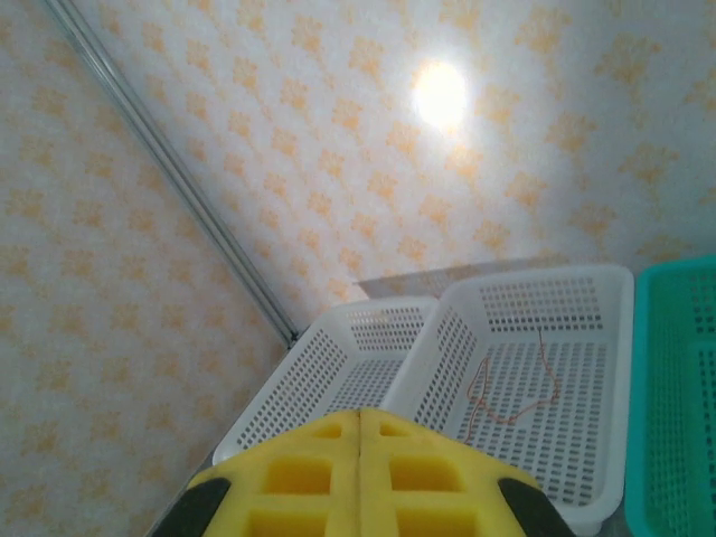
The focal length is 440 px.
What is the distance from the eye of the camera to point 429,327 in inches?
24.86

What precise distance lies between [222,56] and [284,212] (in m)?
0.288

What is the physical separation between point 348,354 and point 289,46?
531 mm

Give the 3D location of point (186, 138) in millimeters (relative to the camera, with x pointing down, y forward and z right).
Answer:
(-248, 852, -345)

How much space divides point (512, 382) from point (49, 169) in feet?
2.687

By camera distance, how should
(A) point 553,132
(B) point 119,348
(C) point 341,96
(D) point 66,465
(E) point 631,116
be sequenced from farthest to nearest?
(B) point 119,348 → (D) point 66,465 → (C) point 341,96 → (A) point 553,132 → (E) point 631,116

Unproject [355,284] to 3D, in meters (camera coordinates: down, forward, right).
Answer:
(0.040, 0.883, -0.015)

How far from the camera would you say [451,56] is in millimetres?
540

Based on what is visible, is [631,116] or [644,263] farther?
[644,263]

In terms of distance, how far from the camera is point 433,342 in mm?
628

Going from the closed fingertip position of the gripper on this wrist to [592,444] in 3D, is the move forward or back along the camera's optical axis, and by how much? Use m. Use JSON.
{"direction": "forward", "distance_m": 0.395}

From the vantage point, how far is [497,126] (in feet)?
1.856

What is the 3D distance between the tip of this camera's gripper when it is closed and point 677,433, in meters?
0.478

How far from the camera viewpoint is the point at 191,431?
0.872m

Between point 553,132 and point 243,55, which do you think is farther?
point 243,55

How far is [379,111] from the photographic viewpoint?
2.067 ft

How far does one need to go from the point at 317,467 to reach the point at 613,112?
556 millimetres

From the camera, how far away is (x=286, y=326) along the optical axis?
1.062 metres

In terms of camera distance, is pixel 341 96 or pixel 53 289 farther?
pixel 53 289

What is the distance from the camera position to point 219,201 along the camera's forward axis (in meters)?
0.923

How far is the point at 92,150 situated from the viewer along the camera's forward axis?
2.589 ft

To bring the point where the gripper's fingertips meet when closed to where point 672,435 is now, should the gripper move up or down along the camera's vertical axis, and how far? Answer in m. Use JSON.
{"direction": "down", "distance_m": 0.131}

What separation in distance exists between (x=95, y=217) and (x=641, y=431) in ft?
2.817

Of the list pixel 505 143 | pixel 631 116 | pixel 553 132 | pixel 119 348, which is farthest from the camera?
pixel 119 348

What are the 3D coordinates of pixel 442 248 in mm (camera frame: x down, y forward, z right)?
(-26, 726, 132)

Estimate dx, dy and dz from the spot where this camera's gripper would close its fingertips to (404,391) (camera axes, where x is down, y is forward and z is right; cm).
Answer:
(12.7, 46.9, 5.4)

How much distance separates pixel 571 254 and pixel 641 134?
18.7 cm
